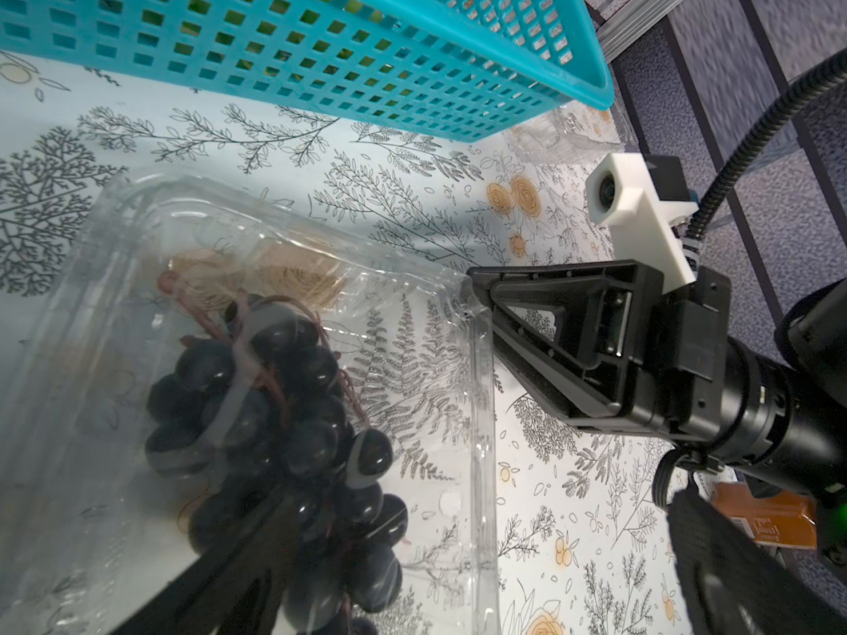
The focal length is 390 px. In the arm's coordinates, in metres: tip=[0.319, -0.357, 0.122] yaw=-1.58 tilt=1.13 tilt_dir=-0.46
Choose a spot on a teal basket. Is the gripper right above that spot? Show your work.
Teal basket: at (340, 50)
Spot straight below the gripper: (312, 506)
Error right in the picture ≈ -0.047 m (as if seen from straight overhead; perspective puts the point's pixel right of the landing spot)
Error up in the picture ≈ 0.162 m
Picture right, in the arm's axes = (cos(yaw), sin(yaw)) = (cos(-1.58), sin(-1.58)) = (-0.009, -1.000)
Picture up, in the arm's axes = (-sin(yaw), cos(yaw)) = (1.000, -0.009)
Move = error right × picture right + error up × picture up = -0.047 × (-0.009, -1.000) + 0.162 × (1.000, -0.009) = (0.162, 0.046) m
Goal = tip + move = (0.319, -0.357) + (0.162, 0.046) = (0.481, -0.311) m
Length of the move = √(0.162² + 0.046²) = 0.168 m
Lined up (within 0.02 m)? 0.168 ≥ 0.02, so no
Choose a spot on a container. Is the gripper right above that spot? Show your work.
Container: at (88, 540)
Spot straight below the gripper: (312, 506)
Error right in the picture ≈ -0.068 m
Error up in the picture ≈ -0.009 m
Picture right, in the arm's axes = (cos(yaw), sin(yaw)) = (cos(-1.58), sin(-1.58)) = (-0.009, -1.000)
Picture up, in the arm's axes = (-sin(yaw), cos(yaw)) = (1.000, -0.009)
Move = error right × picture right + error up × picture up = -0.068 × (-0.009, -1.000) + (-0.009) × (1.000, -0.009) = (-0.008, 0.068) m
Goal = tip + move = (0.319, -0.357) + (-0.008, 0.068) = (0.311, -0.289) m
Length of the move = √((-0.008)² + 0.068²) = 0.068 m
Lined up (within 0.02 m)? 0.068 ≥ 0.02, so no
